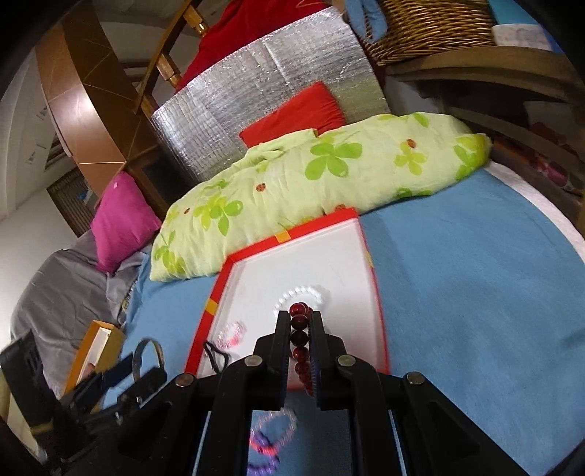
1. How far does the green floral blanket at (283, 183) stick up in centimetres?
I'd say 12.4 cm.
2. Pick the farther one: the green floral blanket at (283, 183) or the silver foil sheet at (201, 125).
The farther one is the silver foil sheet.
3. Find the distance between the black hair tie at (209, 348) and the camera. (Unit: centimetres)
Around 30.4 cm.
